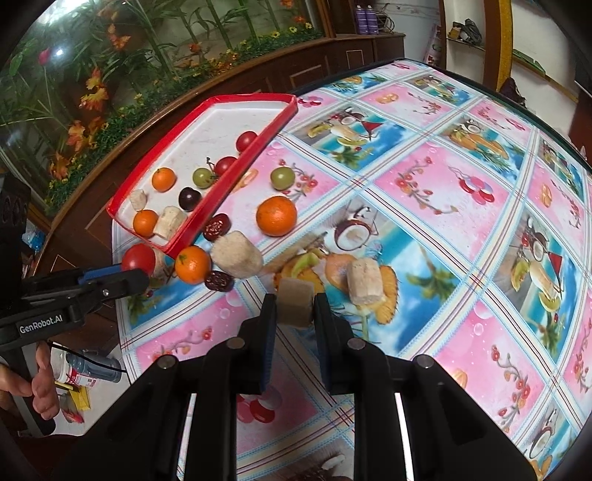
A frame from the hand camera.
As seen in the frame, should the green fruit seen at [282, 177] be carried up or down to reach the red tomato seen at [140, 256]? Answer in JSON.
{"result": "down"}
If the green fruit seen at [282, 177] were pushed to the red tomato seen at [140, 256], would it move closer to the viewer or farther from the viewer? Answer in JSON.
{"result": "closer"}
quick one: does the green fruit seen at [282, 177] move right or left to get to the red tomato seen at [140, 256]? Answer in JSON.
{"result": "left"}
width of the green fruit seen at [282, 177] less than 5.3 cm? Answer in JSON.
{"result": true}
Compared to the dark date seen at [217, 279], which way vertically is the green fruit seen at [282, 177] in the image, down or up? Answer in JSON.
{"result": "up"}
